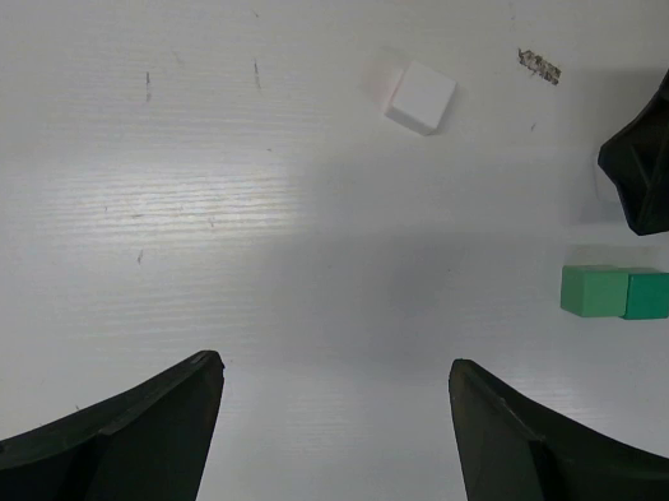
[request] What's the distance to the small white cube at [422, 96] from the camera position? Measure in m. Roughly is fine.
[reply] The small white cube at [422, 96] sits about 0.28 m away.
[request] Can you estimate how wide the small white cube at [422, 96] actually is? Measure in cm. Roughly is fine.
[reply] Somewhere near 3 cm.
